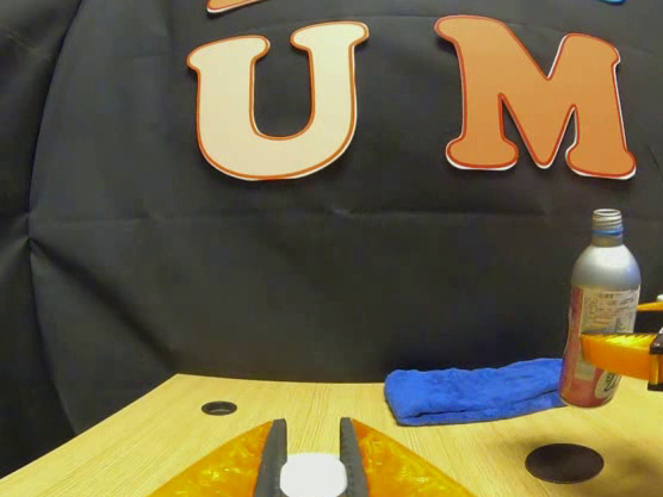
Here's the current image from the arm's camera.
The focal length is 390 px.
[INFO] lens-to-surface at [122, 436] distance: 38.9 cm
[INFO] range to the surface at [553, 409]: 45.6 cm
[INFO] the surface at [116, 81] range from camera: 57.7 cm
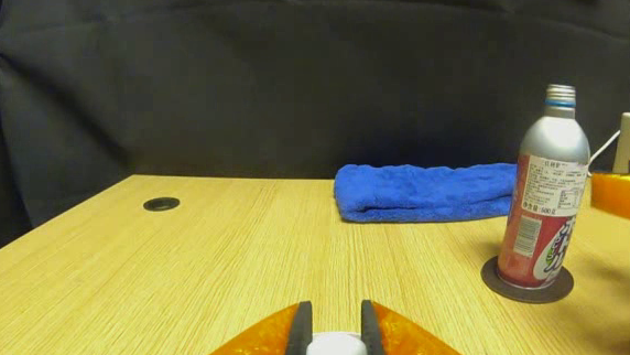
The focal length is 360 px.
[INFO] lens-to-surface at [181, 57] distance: 52.5 cm
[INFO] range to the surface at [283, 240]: 40.6 cm
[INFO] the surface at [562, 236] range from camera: 23.8 cm
